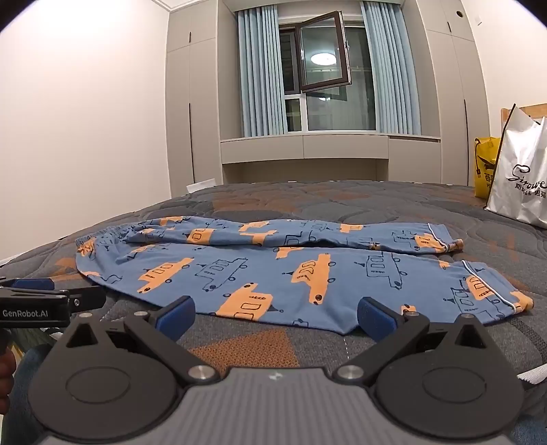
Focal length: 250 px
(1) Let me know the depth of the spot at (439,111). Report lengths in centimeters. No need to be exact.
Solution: 155 centimeters
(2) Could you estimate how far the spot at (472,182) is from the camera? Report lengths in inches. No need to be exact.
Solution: 64 inches
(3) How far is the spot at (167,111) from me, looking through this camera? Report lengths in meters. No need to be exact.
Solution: 2.01 meters
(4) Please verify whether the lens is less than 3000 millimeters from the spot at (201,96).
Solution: yes
